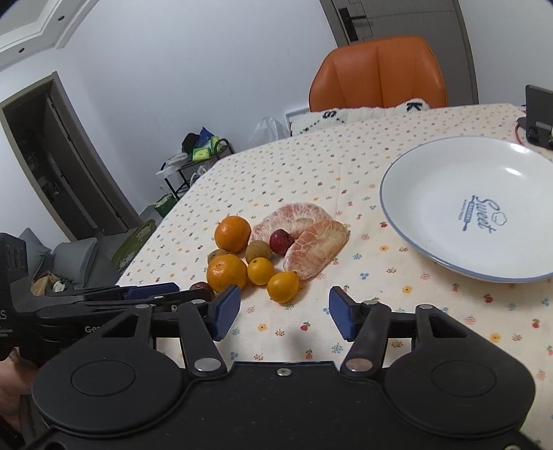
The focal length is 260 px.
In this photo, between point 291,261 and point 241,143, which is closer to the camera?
point 291,261

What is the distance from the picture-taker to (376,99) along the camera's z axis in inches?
28.97

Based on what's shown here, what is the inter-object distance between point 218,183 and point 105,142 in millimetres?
2578

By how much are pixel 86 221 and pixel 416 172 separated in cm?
393.1

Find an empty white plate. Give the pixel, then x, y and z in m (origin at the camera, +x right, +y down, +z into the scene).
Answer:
(431, 193), at (0.153, -0.036, 0.235)

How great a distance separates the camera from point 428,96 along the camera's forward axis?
0.56 meters

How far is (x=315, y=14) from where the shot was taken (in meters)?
1.19

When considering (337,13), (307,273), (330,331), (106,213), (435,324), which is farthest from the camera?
(106,213)

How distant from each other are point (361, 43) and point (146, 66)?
179.9cm

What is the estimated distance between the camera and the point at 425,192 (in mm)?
238

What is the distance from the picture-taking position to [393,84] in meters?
0.66

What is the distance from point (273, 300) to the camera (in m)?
0.21

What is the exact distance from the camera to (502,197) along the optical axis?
19.1cm

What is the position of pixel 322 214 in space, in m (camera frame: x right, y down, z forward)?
(0.041, -0.015, 0.270)

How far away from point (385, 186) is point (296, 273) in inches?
4.44

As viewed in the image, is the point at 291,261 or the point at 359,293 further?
the point at 291,261

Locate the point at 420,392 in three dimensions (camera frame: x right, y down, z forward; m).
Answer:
(0.030, 0.035, 0.042)

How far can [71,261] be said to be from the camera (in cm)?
119.0
